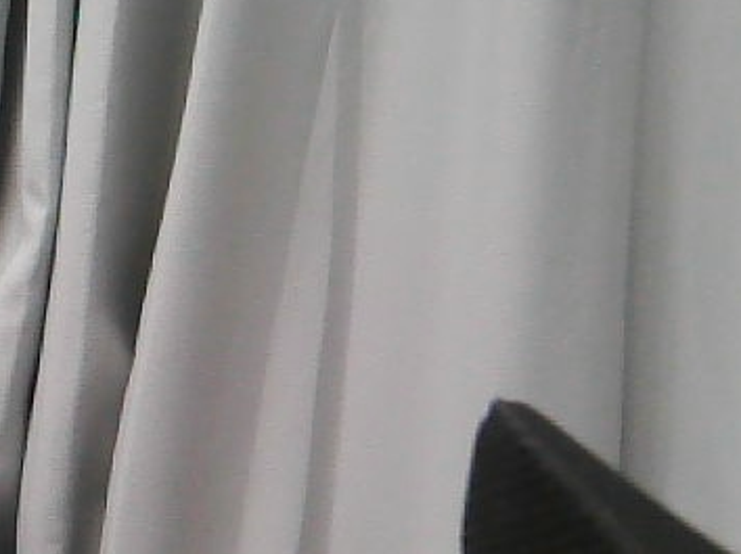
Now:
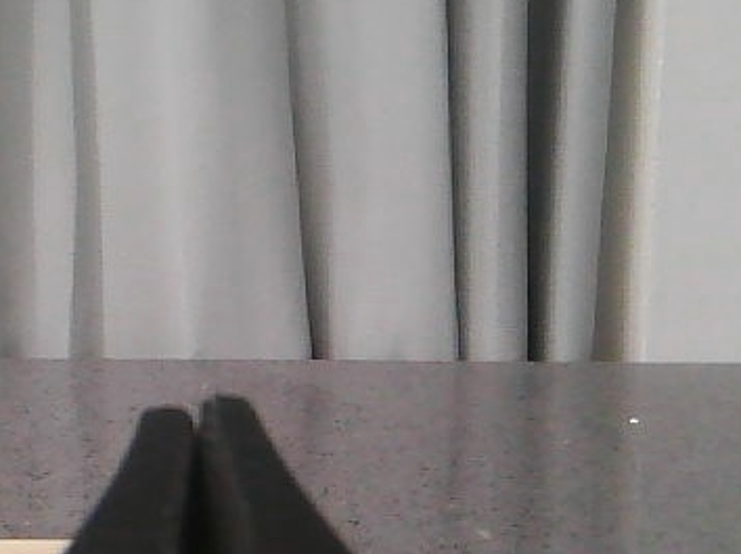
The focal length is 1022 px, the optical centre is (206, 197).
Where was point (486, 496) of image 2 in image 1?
out of view
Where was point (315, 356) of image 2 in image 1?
out of view
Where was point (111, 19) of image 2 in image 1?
[379, 320]
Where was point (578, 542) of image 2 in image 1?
out of view
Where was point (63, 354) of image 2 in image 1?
out of view
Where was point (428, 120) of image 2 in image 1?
out of view
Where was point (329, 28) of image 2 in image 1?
[688, 385]
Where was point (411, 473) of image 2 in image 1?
out of view
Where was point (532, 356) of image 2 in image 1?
out of view
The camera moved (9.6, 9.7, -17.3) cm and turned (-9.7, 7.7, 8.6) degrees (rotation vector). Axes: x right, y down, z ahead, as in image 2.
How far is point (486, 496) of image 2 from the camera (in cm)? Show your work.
Same point in image 1: out of view, so can't triangulate
Estimated depth ≈ 54.1 cm
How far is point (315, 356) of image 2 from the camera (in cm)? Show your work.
Same point in image 1: out of view, so can't triangulate
Estimated depth ≈ 80.0 cm
